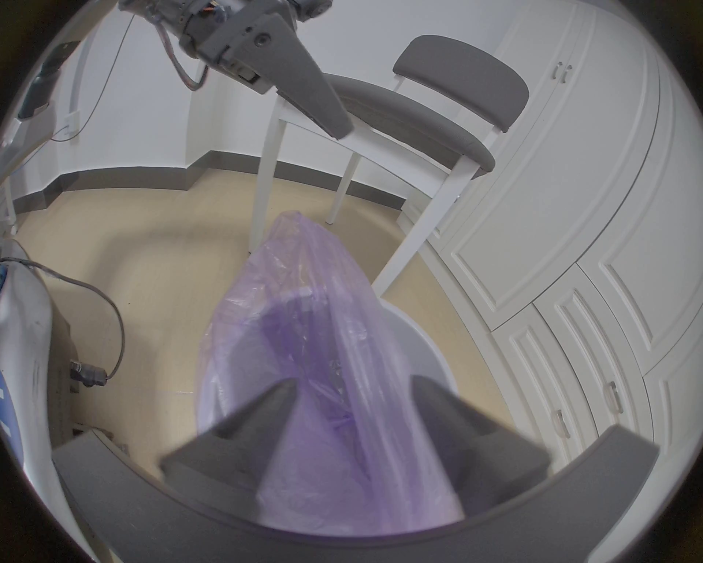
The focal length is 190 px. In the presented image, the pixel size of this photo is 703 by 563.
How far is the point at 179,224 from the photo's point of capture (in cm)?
44.4

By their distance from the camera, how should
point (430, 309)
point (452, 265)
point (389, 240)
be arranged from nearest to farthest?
point (430, 309) → point (452, 265) → point (389, 240)

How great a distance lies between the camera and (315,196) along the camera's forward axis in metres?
0.912

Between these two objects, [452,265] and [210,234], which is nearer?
[210,234]

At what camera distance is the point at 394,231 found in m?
1.000

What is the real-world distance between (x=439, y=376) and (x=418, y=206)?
92.6 cm

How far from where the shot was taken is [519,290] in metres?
0.495

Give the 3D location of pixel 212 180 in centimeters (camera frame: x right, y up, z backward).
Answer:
(-62.3, 45.4, -66.8)

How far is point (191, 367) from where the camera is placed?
258 mm

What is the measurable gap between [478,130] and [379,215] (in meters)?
0.683

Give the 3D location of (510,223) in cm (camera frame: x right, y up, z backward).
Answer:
(54.8, 20.3, -51.9)

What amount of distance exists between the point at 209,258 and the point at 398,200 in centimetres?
116.8

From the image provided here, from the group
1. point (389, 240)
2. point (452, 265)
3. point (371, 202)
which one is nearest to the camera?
point (452, 265)

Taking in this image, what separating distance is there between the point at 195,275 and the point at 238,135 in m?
0.781

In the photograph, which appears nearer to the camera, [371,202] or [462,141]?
[462,141]

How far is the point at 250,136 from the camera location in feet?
2.348

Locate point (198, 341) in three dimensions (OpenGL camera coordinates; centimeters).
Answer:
(-29.4, -11.2, -29.3)

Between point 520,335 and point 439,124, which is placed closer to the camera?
point 439,124

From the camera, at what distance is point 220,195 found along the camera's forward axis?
0.617 metres

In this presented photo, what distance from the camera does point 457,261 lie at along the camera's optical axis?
28.36 inches

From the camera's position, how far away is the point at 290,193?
838 mm

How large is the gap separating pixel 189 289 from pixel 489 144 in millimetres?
846

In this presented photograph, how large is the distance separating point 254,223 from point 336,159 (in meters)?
0.749
